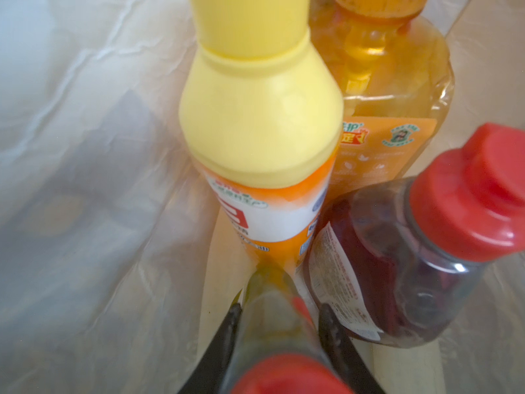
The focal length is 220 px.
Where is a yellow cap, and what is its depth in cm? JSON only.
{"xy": [244, 29], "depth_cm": 4.4}
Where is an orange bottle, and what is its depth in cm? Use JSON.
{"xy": [382, 50], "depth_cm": 8.5}
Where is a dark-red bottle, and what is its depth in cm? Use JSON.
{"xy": [409, 240], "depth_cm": 7.4}
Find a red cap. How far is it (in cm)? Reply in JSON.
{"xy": [485, 192], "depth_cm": 5.1}
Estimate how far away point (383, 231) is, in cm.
8.8
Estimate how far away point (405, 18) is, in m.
0.08
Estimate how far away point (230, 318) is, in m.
0.08
